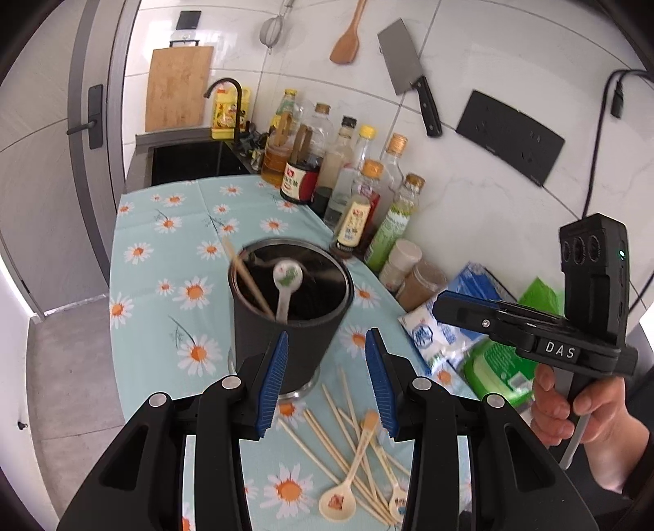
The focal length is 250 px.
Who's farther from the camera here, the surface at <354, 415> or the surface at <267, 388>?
The surface at <354, 415>
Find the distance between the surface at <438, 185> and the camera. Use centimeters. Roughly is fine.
41 centimeters
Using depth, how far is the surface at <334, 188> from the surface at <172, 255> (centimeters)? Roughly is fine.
36 centimeters
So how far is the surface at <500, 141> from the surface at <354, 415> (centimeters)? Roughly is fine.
45 centimeters
